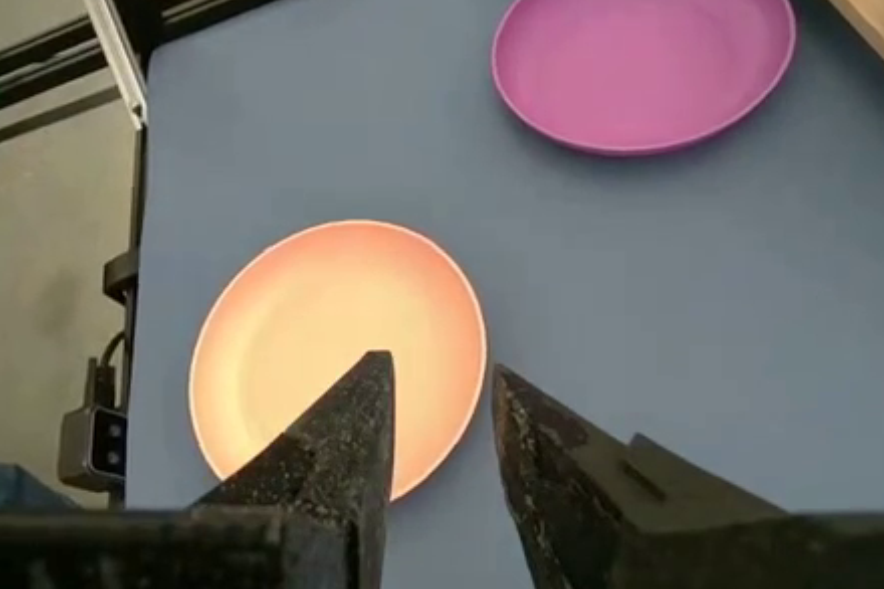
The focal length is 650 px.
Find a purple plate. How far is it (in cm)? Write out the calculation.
Pixel: (645, 39)
Opposite edges: (493, 48), (792, 48)
Span in pixels = 792 − 493 = 299 px
True span ≈ 19.3 cm
Distance from the camera = focal length × true span / span in pixels = 650 × 19.3 / 299 = 42.0 cm
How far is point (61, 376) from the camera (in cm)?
159.9
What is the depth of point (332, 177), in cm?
50.1
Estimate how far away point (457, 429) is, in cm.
36.2
